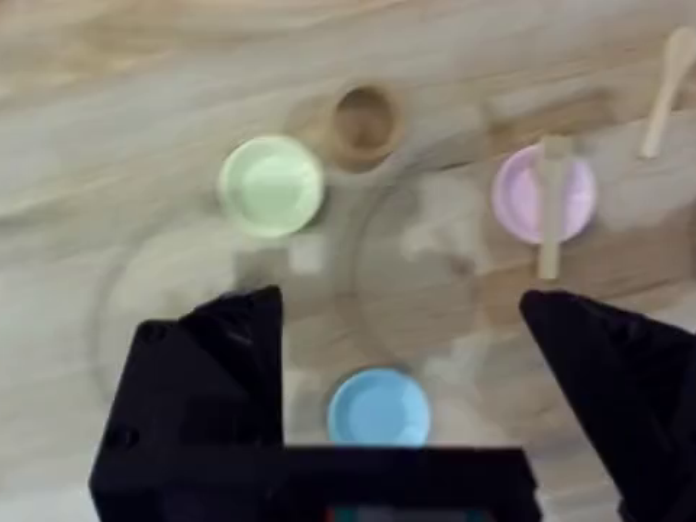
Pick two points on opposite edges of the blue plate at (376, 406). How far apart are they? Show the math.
True size: about 7.9 cm
Edge pixels: (328, 406), (428, 406)
Size in the image = 428 - 328 = 100 px
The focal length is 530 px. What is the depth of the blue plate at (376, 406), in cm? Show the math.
Depth = focal length * true size / size in the image = 530 * 7.9 / 100 = 41.9 cm
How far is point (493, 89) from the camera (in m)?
0.42
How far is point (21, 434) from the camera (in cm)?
42.4
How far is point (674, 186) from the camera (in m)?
0.43
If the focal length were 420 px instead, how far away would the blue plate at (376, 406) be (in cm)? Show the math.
Depth = focal length * true size / size in the image = 420 * 7.9 / 100 = 33.2 cm
